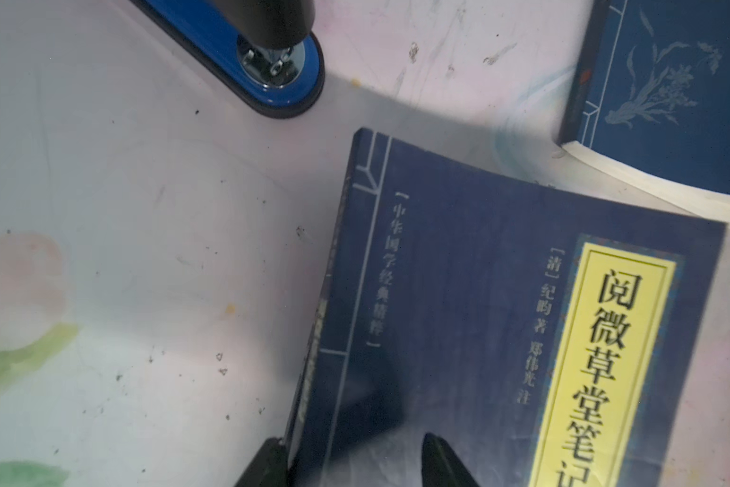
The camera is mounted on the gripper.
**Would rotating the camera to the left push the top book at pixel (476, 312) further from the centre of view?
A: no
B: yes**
B

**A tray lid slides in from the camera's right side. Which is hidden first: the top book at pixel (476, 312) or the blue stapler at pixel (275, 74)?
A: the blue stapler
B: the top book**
B

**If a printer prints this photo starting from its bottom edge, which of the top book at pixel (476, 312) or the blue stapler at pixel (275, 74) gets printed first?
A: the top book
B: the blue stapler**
A

